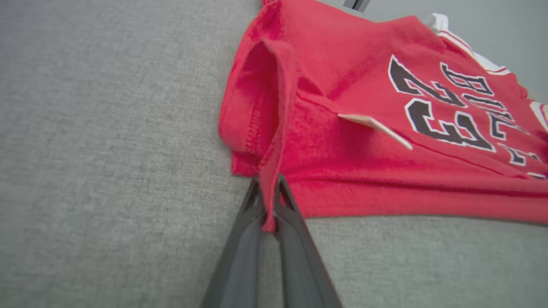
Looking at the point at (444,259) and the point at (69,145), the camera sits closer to the point at (69,145).
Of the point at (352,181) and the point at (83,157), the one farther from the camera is the point at (352,181).
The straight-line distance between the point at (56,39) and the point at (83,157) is 9 centimetres.
